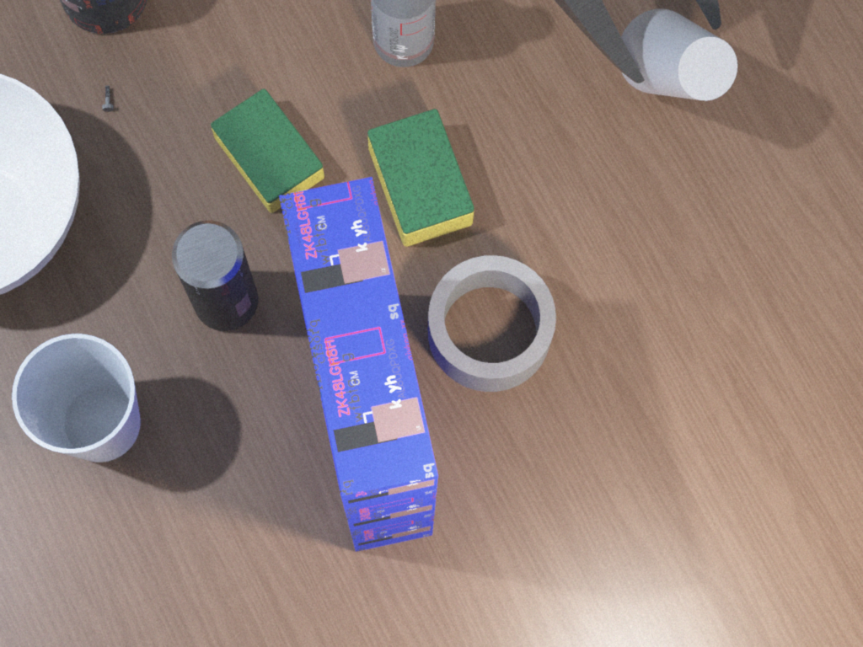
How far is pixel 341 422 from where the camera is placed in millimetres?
1050

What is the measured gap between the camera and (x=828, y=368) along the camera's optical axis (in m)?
1.353

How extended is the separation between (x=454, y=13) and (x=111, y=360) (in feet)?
1.407

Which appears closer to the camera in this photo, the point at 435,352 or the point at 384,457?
the point at 384,457

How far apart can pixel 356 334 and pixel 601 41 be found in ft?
1.220

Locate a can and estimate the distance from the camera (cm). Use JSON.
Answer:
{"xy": [216, 275], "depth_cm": 122.8}

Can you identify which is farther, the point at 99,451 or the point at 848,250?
the point at 848,250

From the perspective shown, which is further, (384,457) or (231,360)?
(231,360)

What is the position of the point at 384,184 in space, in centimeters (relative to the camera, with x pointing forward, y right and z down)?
(135.8, -3.8, -11.4)

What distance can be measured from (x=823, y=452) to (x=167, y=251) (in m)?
0.559

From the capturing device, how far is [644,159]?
1.397 meters

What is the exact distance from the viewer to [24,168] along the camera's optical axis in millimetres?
1380

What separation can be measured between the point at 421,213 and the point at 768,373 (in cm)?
31.0

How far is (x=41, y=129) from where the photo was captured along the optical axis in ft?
4.440

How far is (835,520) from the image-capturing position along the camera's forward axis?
1321 millimetres

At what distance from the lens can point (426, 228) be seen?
1.346 metres

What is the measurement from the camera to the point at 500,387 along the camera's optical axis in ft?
4.374

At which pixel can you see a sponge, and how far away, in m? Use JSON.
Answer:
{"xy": [267, 149], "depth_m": 1.363}

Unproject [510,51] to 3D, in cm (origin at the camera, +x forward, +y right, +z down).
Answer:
(142.1, 6.7, -23.2)
